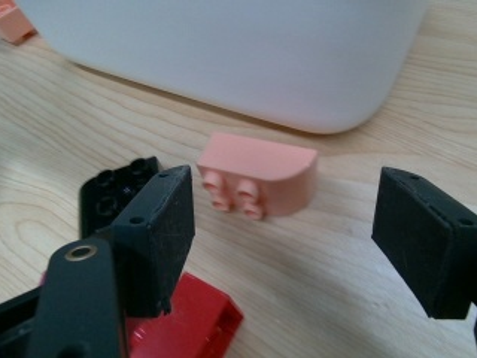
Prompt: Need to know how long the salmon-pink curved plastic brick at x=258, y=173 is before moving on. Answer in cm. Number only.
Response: 5.2

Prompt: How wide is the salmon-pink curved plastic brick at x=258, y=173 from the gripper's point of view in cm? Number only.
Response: 3.5

